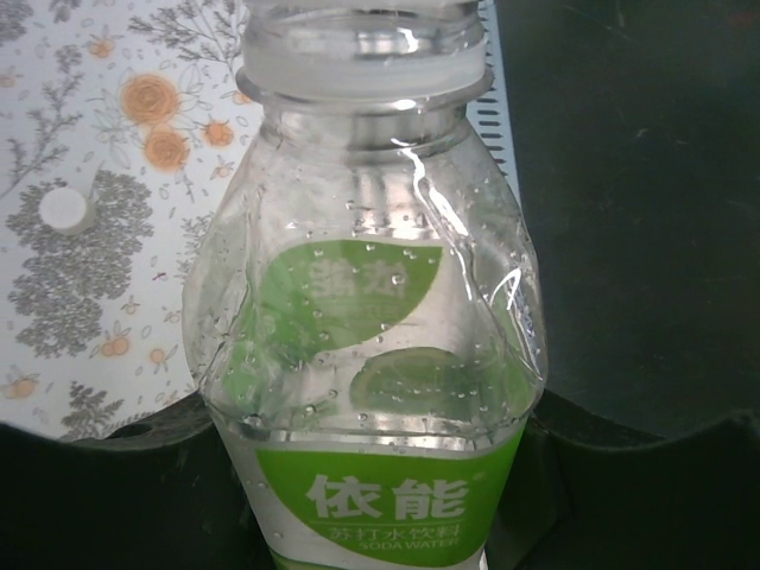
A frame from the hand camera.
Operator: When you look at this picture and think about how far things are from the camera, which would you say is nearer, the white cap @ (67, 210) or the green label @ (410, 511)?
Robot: green label
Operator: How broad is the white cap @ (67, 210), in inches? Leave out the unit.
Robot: 1.3
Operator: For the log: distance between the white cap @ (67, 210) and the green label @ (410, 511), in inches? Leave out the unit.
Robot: 12.7
